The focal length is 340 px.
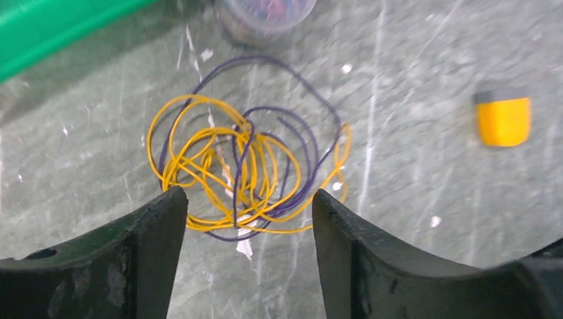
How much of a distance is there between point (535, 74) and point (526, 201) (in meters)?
0.128

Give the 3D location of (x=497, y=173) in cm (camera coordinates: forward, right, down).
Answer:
(33.7, 21.0, 1.4)

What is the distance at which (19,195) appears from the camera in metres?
0.198

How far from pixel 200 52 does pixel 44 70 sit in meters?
0.098

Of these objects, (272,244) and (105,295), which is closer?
(105,295)

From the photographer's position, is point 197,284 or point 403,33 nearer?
point 197,284

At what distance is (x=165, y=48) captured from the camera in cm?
22.4

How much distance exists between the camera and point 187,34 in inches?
9.03

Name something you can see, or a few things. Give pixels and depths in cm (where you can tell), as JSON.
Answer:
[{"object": "purple cable", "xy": [309, 87]}, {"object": "small yellow block", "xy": [504, 120], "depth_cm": 30.8}, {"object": "yellow cable", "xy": [201, 156]}]

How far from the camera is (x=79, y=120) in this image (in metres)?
0.208

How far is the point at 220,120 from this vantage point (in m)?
0.240

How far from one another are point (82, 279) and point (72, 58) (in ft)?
0.632

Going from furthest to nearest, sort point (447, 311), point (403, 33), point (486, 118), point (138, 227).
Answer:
point (486, 118)
point (403, 33)
point (138, 227)
point (447, 311)

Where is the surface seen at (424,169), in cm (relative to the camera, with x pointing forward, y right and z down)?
(30.6, 12.6, 0.8)

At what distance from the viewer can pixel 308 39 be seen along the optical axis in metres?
0.262

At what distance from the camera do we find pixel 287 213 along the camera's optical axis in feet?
0.859

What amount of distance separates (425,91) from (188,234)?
23.2cm

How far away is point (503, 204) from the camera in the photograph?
1.121 ft
